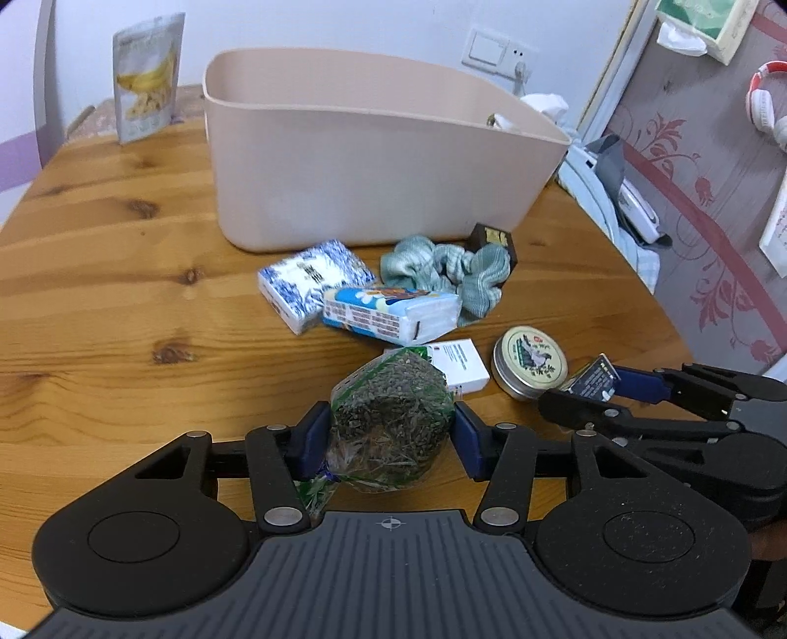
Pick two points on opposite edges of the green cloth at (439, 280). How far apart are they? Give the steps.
True size ~ 8.1 cm
Edges: (380, 274), (497, 287)
Size in the image = sqrt((497 - 380)**2 + (287 - 274)**2) = 118 px
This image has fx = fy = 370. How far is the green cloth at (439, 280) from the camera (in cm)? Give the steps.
Distance = focal length * true size / size in the image = 370 * 8.1 / 118 = 25.4 cm
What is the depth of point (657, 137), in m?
0.594
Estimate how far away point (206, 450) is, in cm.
8.3
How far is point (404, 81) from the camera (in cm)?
34.8
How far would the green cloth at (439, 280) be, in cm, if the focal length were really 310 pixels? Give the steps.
Distance = focal length * true size / size in the image = 310 * 8.1 / 118 = 21.3 cm
